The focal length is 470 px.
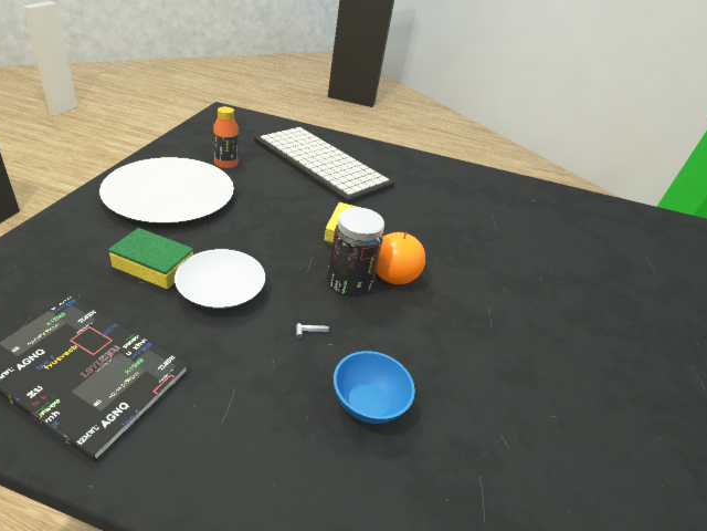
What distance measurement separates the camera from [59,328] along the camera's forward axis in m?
0.52

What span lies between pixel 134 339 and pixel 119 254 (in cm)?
14.4

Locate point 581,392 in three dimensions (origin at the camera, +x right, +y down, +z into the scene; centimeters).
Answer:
(28.1, 15.7, 60.2)

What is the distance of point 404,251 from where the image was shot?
2.173 feet

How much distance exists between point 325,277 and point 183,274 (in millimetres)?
203

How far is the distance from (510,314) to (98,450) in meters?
0.55

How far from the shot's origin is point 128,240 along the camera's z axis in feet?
2.08

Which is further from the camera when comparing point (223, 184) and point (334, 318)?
point (223, 184)

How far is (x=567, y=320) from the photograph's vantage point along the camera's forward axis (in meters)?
0.71

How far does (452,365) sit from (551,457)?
5.65 inches

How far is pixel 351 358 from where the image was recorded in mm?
538

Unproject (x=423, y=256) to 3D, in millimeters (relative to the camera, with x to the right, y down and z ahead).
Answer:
(100, -13, 680)

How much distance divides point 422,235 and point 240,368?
42.1 centimetres

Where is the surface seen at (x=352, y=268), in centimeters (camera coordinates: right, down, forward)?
(-0.1, 0.4, 63.3)

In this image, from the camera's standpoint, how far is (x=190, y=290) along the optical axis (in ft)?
2.01

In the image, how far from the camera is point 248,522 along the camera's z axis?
1.347ft

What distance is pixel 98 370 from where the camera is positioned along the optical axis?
1.603 ft

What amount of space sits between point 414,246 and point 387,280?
0.210 feet

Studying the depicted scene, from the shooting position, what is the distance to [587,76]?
249.9 cm
